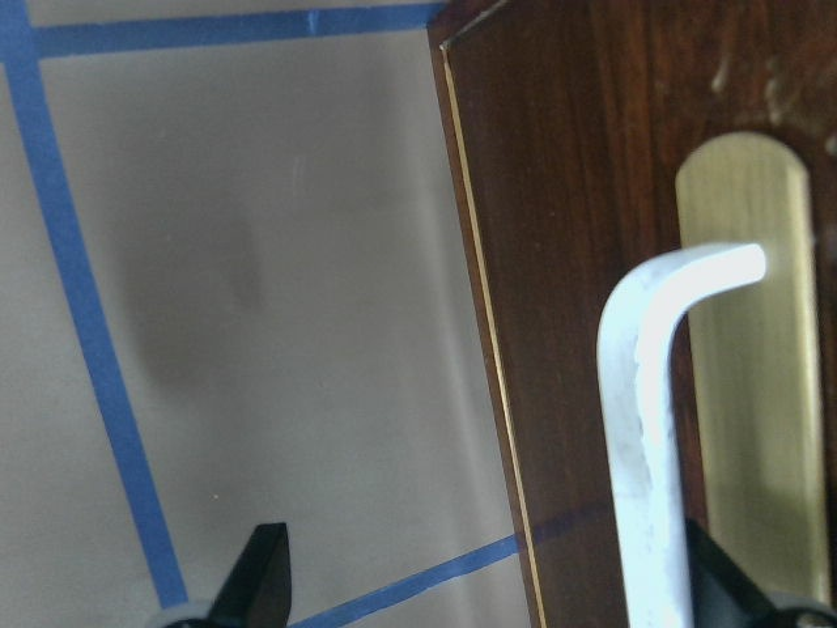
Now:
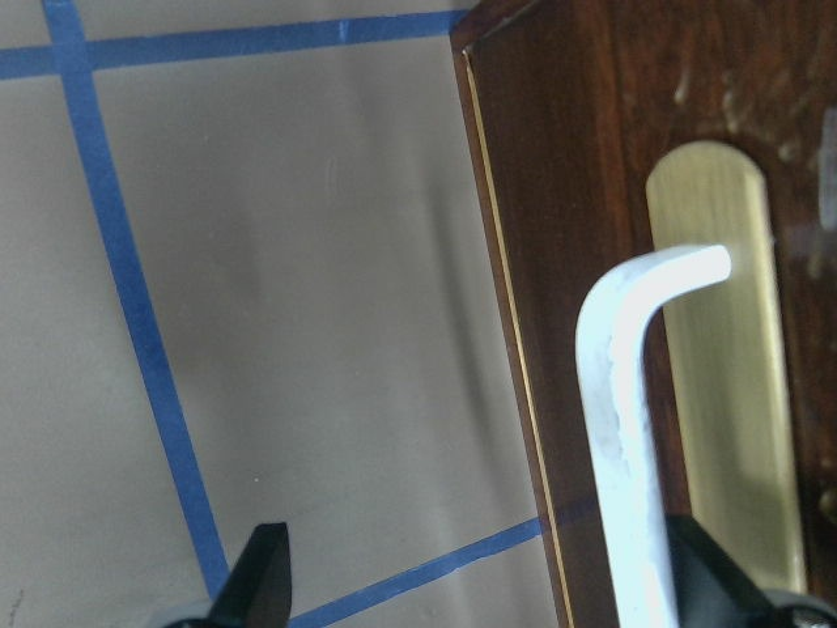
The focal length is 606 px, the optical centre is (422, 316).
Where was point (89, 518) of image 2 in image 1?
[34, 537]
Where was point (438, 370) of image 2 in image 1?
[412, 382]
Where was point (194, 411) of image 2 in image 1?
[148, 424]
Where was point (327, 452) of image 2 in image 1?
[292, 467]
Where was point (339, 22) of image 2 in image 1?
[308, 13]
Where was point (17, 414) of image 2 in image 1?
out of view
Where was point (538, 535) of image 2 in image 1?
[514, 554]
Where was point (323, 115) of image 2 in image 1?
[291, 112]
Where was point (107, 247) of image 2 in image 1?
[55, 250]
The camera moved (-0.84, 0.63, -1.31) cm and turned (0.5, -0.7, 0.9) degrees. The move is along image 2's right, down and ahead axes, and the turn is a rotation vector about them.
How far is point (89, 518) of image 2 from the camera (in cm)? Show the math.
Match in image 1: (34, 537)
Lens distortion: small
With the camera's turn undone = (34, 537) rotated by (-0.5, 0.7, -0.9) degrees = (47, 547)
Shift in x = 47 - 89 = -42 px
Pixels from centre = 47 - 422 = -375 px
Depth = (focal length × move right - pixels from centre × move ahead) / shift = (606 × (-0.84) - (-375) × (-1.31)) / (-42) = (-509.04 - 491.25) / (-42) = -1000.29 / (-42) = 23.8 cm
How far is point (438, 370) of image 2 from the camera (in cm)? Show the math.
Match in image 1: (412, 382)
Lens distortion: small
With the camera's turn undone = (412, 382) rotated by (-0.5, 0.7, -0.9) degrees = (420, 387)
Shift in x = 420 - 438 = -18 px
Pixels from centre = 420 - 422 = -2 px
Depth = (focal length × move right - pixels from centre × move ahead) / shift = (606 × (-0.84) - (-2) × (-1.31)) / (-18) = (-509.04 - 2.62) / (-18) = -511.66 / (-18) = 28.4 cm
